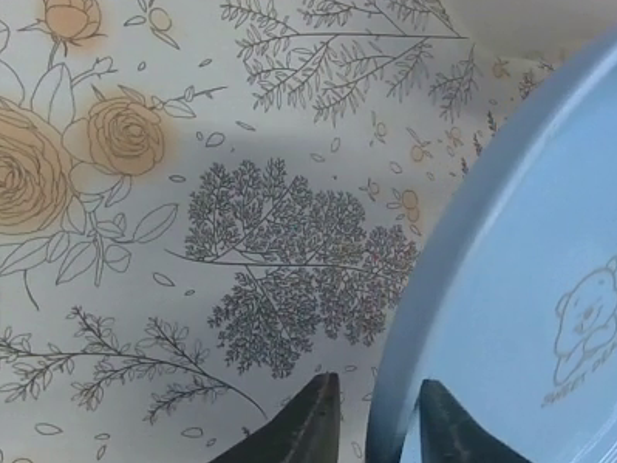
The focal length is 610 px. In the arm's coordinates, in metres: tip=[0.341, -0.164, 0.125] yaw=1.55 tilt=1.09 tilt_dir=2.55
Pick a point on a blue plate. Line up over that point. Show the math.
Blue plate: at (606, 364)
Spot straight below the gripper: (172, 357)
Gap right in the image ≈ 0.104 m
Gap up in the image ≈ -0.002 m
Image right, in the arm's axes = (cos(yaw), sin(yaw)) = (cos(1.55), sin(1.55)) = (0.021, 1.000)
Image up, in the arm's axes = (-sin(yaw), cos(yaw)) = (-1.000, 0.021)
Move = gap right × image right + gap up × image up = 0.104 × (0.021, 1.000) + (-0.002) × (-1.000, 0.021) = (0.004, 0.104) m
Goal = tip + move = (0.341, -0.164) + (0.004, 0.104) = (0.345, -0.060) m
Distance to move = √(0.004² + 0.104²) = 0.104 m
Lined up to begin with (within 0.02 m)? 0.104 ≥ 0.02, so no
